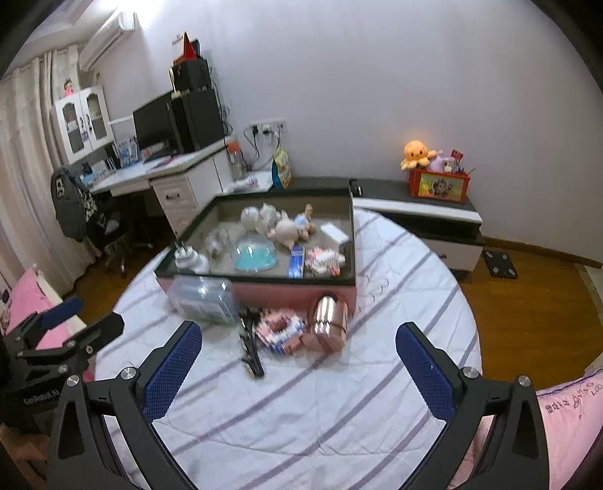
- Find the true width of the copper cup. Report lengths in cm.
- 4.1cm
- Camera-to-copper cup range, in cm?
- 21.7cm
